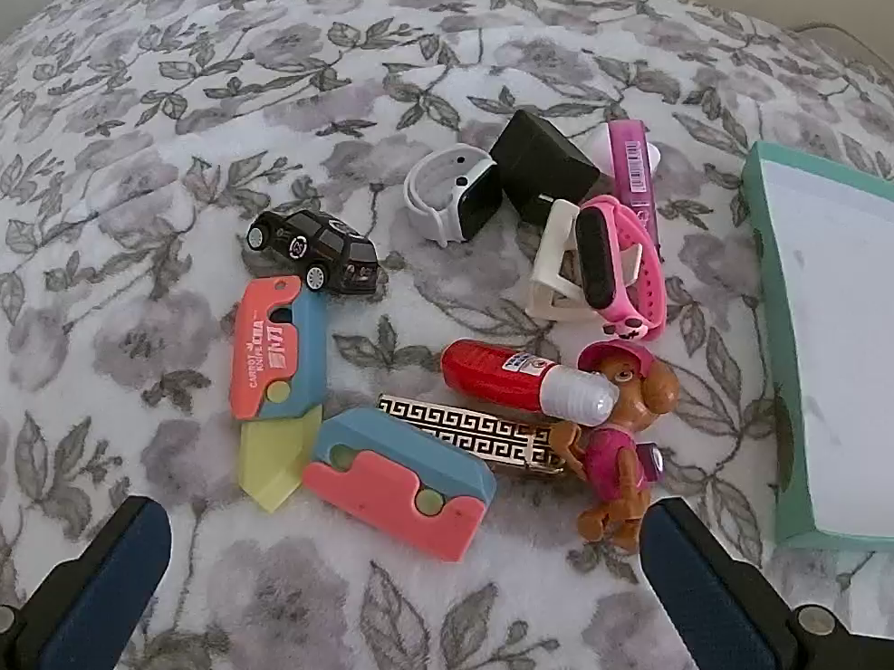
(1) the red tube or the black block nearer to camera
Answer in JSON.
Solution: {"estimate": "red tube"}
(2) In terms of distance to the camera, which is greater: the black toy car or the gold patterned bar? Answer in JSON.
Solution: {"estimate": "black toy car"}
(3) Tell me how far into the scene the pink watch sits, measured from the camera. Use inches. Answer in JSON.
Solution: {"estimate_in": 9}
